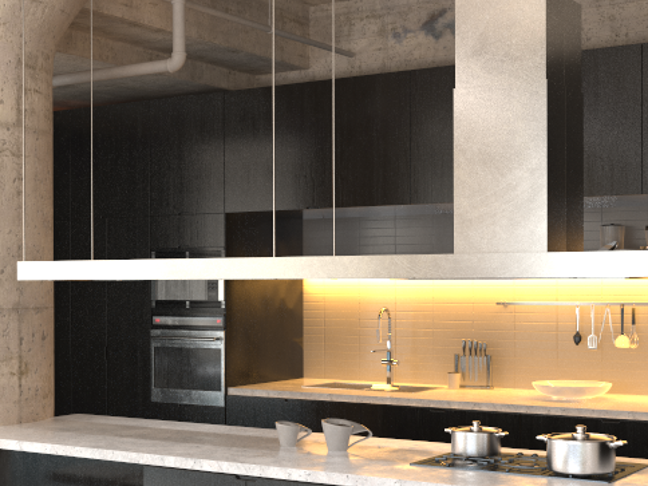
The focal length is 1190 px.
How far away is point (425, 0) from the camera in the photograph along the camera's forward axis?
8641mm

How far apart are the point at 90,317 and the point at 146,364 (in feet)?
2.12

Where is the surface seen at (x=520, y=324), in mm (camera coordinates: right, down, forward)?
(1342, 562, 8184)

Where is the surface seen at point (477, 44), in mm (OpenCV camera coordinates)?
(585, -757, 4609)

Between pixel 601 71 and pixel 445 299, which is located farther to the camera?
pixel 445 299

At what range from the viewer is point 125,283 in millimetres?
8739

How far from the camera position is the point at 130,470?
18.1 feet

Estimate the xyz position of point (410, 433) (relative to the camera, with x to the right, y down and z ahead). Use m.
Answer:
(0.54, 1.20, 7.46)

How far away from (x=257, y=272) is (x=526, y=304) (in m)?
3.53

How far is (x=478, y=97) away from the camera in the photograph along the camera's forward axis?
459 centimetres

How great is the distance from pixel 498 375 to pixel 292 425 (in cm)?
321

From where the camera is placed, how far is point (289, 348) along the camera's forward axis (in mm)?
8938

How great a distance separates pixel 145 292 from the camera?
863 centimetres

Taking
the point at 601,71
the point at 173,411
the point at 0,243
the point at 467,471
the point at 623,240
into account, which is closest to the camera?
the point at 467,471

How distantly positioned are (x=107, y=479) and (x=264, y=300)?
10.5 feet

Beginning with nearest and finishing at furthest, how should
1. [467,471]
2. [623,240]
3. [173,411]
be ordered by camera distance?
[467,471]
[623,240]
[173,411]

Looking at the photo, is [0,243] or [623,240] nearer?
[0,243]

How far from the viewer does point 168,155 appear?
8.55 meters

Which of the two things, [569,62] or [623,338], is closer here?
[569,62]

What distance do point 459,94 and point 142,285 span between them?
177 inches

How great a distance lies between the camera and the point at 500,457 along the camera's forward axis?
4965mm

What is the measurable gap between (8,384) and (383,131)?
2.93 metres

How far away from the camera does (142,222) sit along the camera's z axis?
866cm
